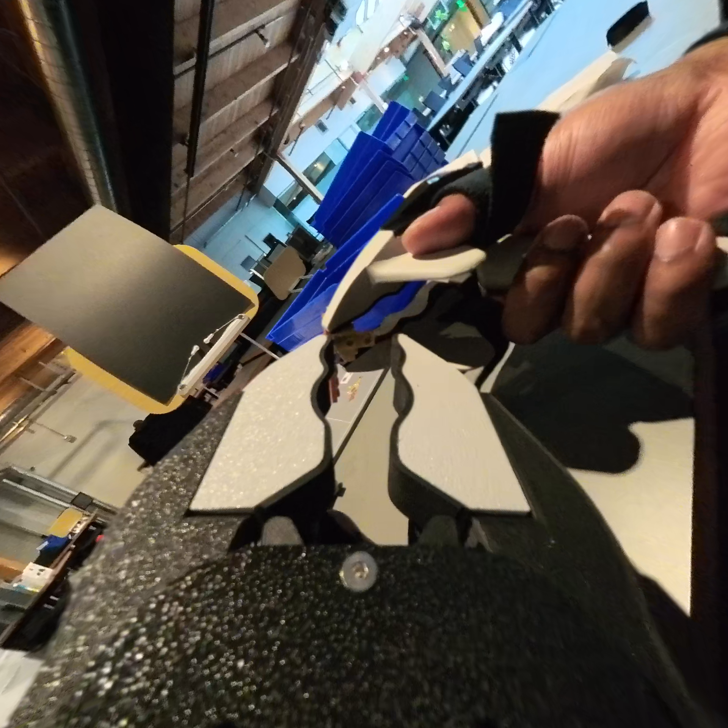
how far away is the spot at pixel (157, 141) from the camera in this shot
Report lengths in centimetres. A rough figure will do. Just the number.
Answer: 286
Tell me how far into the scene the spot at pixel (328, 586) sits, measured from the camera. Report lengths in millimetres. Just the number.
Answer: 47
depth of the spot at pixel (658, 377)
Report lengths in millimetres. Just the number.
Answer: 145
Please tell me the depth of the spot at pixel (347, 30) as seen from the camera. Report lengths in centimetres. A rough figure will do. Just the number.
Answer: 481
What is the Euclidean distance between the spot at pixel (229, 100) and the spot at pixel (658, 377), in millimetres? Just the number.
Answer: 6450
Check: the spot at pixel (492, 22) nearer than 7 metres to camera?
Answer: Yes
